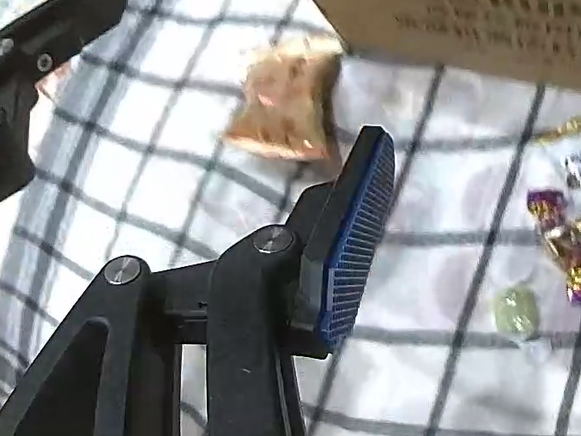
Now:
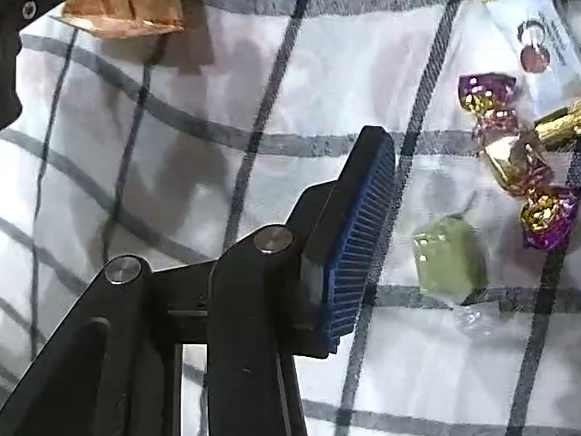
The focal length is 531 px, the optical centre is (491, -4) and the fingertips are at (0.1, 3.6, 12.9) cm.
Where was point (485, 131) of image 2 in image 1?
[543, 226]
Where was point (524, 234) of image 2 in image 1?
[569, 295]
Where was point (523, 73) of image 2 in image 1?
[569, 190]
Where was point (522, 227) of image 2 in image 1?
[567, 290]
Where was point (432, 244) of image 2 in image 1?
[505, 301]
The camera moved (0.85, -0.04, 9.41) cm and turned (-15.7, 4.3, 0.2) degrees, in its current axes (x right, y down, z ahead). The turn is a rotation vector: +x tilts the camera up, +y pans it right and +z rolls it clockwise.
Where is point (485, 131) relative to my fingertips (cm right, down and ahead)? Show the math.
Match in image 1: (543, 226)
Lens distortion: too large to triangulate
Estimated depth: about 15.5 cm
Right of the camera = (x - centre x) * depth / focal length = (485 - 491) * 15.5 / 531 = -0.2 cm
Down from the camera = (y - centre y) * depth / focal length = (131 - (-4)) * 15.5 / 531 = 3.9 cm
From the fingertips = (right, down, depth) - fingertips = (-0.2, 3.9, 15.5) - (0.1, 3.6, 12.9) = (-0.3, 0.3, 2.6) cm
Would the fingertips close on that exact spot? no
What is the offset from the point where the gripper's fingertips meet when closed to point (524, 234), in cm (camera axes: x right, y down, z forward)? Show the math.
Match in image 1: (569, 295)
Lens distortion: too large to triangulate
Estimated depth: about 14.9 cm
Right of the camera: about 1.0 cm
Down from the camera: about 7.2 cm
From the fingertips = (right, down, depth) - fingertips = (1.0, 7.2, 14.9) - (0.1, 3.6, 12.9) = (0.9, 3.6, 2.0) cm
Would the fingertips close on that exact spot? no
